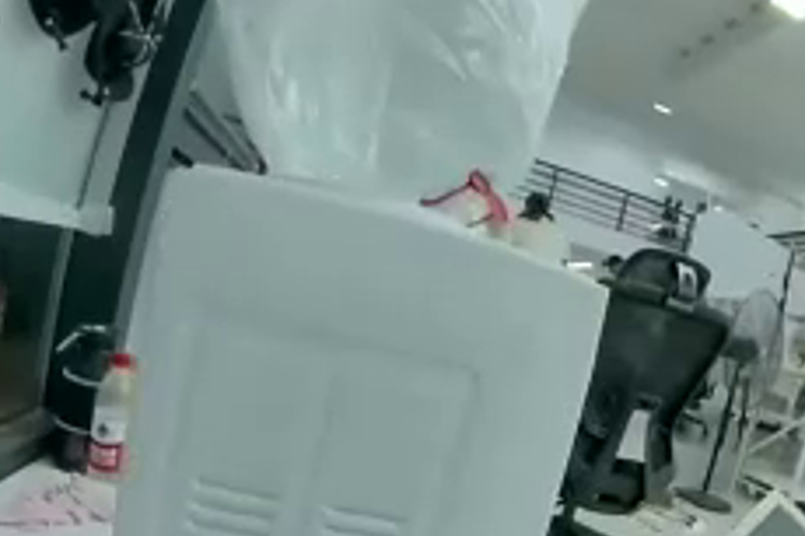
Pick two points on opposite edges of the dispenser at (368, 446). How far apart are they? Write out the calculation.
Physical span ~ 26.1 cm
Edge pixels: (133, 407), (558, 478)
Span in pixels = sqrt((558 - 133)**2 + (478 - 407)**2) = 431 px
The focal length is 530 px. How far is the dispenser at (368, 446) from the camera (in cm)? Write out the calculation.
Depth = focal length * physical span / span in pixels = 530 * 26.1 / 431 = 32.1 cm
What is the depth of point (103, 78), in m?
0.723
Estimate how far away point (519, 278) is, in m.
0.309
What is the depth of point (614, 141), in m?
4.276
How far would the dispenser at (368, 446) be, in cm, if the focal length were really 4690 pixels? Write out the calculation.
Depth = focal length * physical span / span in pixels = 4690 * 26.1 / 431 = 284.0 cm
